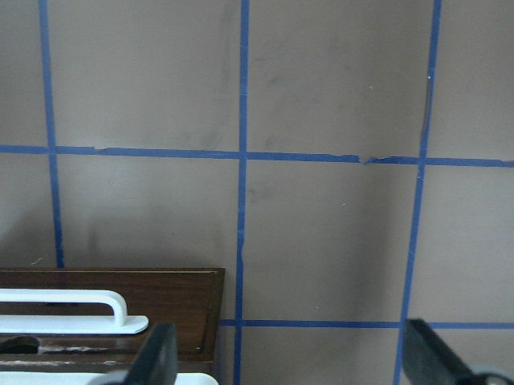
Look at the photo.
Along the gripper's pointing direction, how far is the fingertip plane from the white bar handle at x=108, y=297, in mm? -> Measured along the approach axis, the fingertips are short of the white bar handle at x=108, y=297 by 181 mm.
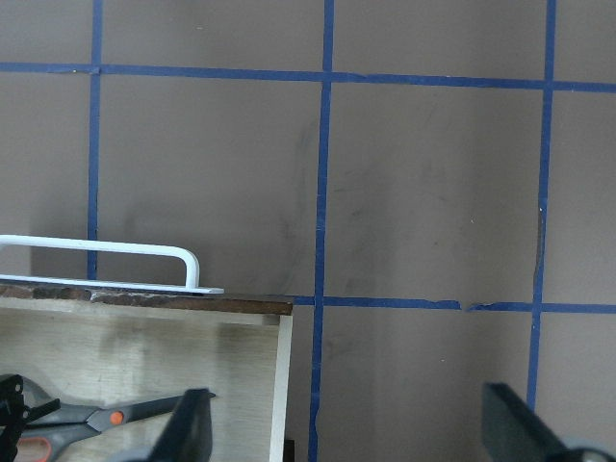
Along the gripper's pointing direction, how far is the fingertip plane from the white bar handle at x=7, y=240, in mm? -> Measured along the approach axis, the fingertips are short of the white bar handle at x=7, y=240 by 185 mm.
